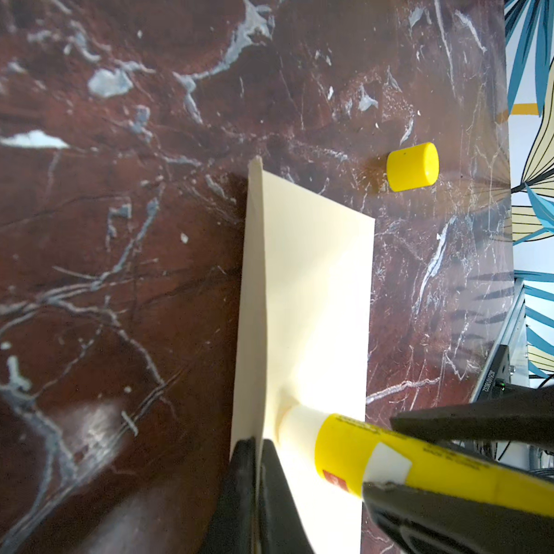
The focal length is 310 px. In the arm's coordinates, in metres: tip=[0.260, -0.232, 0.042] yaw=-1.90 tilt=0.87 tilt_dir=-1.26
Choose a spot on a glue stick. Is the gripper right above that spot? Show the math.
Glue stick: at (410, 460)
Going straight down, the gripper lands at: (203, 422)
Error right in the image ≈ 0.039 m
Error up in the image ≈ -0.006 m
Image right, in the arm's axes = (cos(yaw), sin(yaw)) = (cos(-1.90), sin(-1.90)) = (-0.323, -0.946)
Image up, in the arm's axes = (-sin(yaw), cos(yaw)) = (0.946, -0.323)
Move = error right * image right + error up * image up = 0.039 * (-0.323, -0.946) + (-0.006) * (0.946, -0.323) = (-0.018, -0.035) m
Goal = tip + move = (0.260, -0.232) + (-0.018, -0.035) = (0.242, -0.267) m
Distance to move = sqrt((-0.018)^2 + (-0.035)^2) = 0.039 m
Lined up (within 0.02 m)? 0.039 >= 0.02, so no
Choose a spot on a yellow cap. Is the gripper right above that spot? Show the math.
Yellow cap: at (412, 166)
Going straight down, the gripper lands at: (203, 422)
Error right in the image ≈ 0.145 m
Error up in the image ≈ 0.116 m
Image right, in the arm's axes = (cos(yaw), sin(yaw)) = (cos(-1.90), sin(-1.90)) = (-0.323, -0.946)
Image up, in the arm's axes = (-sin(yaw), cos(yaw)) = (0.946, -0.323)
Move = error right * image right + error up * image up = 0.145 * (-0.323, -0.946) + 0.116 * (0.946, -0.323) = (0.063, -0.175) m
Goal = tip + move = (0.260, -0.232) + (0.063, -0.175) = (0.323, -0.407) m
Distance to move = sqrt(0.063^2 + (-0.175)^2) = 0.186 m
Lined up (within 0.02 m)? 0.186 >= 0.02, so no
